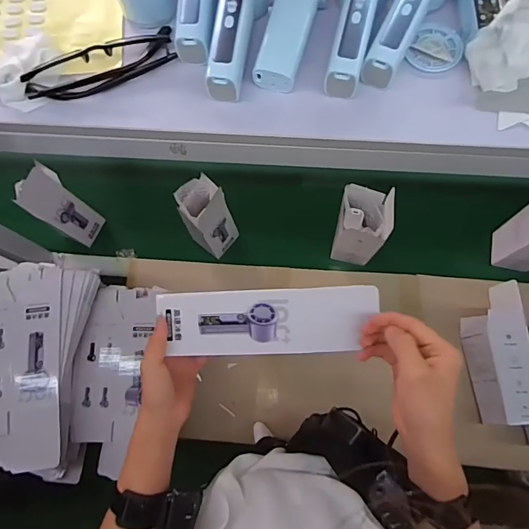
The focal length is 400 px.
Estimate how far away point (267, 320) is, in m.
0.43
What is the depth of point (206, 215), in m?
0.72
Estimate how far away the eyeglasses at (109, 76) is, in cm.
39.7
